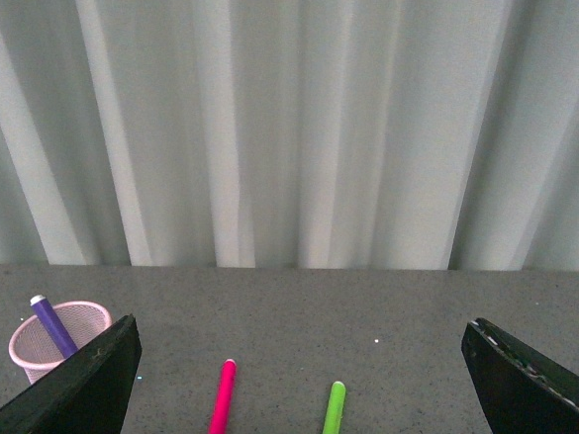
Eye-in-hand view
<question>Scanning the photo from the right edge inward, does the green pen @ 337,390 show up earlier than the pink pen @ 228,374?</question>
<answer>yes</answer>
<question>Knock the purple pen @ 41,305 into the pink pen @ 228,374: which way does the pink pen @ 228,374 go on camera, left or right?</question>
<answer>right</answer>
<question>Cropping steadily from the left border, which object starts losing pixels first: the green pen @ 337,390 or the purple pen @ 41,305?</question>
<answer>the purple pen</answer>
